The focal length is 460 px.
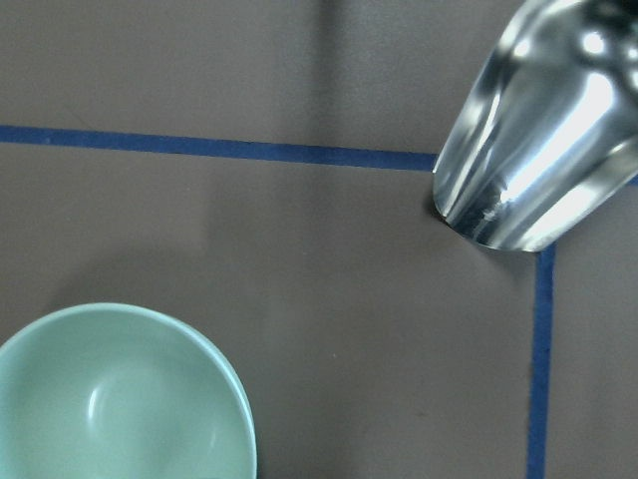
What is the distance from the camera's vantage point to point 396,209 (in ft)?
0.85

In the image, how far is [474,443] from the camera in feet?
0.84

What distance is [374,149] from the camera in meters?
0.26

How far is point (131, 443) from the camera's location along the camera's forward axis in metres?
0.26

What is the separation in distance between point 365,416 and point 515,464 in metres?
0.09

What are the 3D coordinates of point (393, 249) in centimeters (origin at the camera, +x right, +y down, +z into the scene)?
(4.1, 0.7, 26.0)

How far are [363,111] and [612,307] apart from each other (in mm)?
176

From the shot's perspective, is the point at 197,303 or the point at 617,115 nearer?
the point at 617,115

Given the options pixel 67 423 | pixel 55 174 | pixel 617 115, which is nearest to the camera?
pixel 617 115

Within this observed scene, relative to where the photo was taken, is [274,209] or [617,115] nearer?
[617,115]

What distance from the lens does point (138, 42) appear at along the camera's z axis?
0.27 meters

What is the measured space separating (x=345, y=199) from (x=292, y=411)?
0.406 ft

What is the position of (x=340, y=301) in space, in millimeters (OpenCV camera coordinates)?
(11, 36, 261)

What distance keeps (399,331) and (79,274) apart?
18.7cm

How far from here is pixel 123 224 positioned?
0.27 meters

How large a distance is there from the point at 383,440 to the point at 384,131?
0.17 metres

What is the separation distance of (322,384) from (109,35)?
23.8cm

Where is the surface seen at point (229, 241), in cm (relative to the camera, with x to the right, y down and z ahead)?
(-5.2, 0.2, 26.4)

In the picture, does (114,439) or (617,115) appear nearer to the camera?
(617,115)

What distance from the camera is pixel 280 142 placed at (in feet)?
0.87

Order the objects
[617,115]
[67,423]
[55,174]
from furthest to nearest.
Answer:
1. [55,174]
2. [67,423]
3. [617,115]

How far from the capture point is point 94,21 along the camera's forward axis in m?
0.27

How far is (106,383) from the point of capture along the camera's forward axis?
10.02 inches
